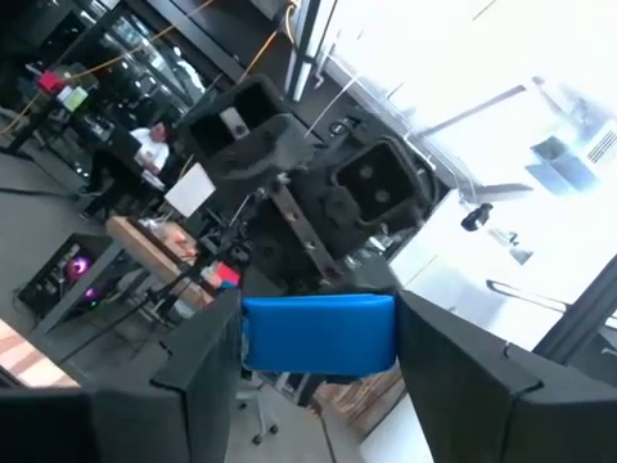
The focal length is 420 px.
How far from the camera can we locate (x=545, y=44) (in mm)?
2716

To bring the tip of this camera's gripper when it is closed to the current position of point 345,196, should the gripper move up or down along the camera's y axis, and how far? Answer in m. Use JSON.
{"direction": "up", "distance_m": 0.042}

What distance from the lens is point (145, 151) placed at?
153.30 inches

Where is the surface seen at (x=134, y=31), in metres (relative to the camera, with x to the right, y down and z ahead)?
(-1.988, -2.279, 4.629)

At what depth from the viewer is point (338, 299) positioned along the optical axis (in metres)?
0.105

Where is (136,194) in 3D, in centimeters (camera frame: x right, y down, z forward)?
(-176.6, -37.6, 418.1)

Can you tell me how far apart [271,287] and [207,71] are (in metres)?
5.039

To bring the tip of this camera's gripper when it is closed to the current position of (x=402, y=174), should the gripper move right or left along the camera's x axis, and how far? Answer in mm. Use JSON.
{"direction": "right", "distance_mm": 55}

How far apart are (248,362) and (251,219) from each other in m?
0.165

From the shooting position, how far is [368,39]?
3.984 meters

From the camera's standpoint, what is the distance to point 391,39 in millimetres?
3723

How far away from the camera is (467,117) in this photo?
3.854 meters

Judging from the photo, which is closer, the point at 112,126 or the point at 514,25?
the point at 514,25

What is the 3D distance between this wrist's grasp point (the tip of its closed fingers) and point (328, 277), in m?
0.141

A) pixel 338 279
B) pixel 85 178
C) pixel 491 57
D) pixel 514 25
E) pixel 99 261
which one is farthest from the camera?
pixel 85 178

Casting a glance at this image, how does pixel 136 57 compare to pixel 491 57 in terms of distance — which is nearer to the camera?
pixel 491 57

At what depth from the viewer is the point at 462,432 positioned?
0.075 meters

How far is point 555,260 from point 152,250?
3.920 meters

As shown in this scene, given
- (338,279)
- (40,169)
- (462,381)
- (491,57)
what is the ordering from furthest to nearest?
1. (40,169)
2. (491,57)
3. (338,279)
4. (462,381)

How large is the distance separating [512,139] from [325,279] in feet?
12.948

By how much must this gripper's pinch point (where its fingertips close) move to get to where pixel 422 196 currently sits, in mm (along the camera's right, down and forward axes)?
(67, -42, 156)

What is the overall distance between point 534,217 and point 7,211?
15.565ft

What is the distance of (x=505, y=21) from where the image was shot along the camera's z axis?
2.787 m

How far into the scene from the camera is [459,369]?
2.95 inches

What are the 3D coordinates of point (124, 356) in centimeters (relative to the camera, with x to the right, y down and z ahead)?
(-102.9, 69.9, 225.0)

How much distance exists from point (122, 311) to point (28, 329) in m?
0.667

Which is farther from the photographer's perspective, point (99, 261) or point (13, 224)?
point (13, 224)
